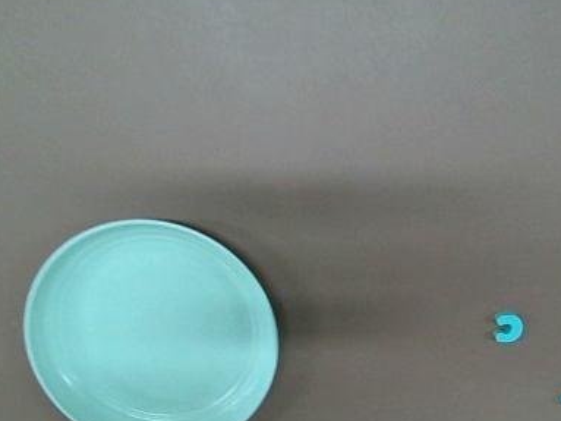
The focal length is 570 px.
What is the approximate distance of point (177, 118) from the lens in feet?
1.416

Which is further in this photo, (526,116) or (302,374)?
(302,374)

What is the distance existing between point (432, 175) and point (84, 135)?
0.864ft

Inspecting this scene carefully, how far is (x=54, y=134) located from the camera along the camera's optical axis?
438 mm

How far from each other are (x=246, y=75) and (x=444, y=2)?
0.485 ft

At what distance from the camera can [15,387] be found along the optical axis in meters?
0.479

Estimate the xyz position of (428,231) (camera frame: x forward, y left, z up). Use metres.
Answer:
(0.439, -0.115, -0.016)

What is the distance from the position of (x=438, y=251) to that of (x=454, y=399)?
0.436 ft

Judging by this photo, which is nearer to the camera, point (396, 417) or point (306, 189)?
point (306, 189)

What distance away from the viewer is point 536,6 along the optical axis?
407mm

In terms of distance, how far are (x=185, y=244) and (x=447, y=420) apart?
10.55 inches

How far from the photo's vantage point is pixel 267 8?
41.5cm

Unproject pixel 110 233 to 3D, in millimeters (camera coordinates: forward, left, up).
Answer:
(433, 128, -19)

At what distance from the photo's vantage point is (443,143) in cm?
42.7

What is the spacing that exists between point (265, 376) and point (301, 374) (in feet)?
0.127

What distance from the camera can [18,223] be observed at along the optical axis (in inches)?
17.79

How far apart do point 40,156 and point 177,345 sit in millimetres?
181

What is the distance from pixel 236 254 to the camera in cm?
44.9

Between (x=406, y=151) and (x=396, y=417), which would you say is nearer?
(x=406, y=151)

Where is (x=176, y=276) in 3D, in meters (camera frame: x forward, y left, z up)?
(0.448, 0.082, -0.053)

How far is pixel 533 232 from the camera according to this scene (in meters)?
0.436
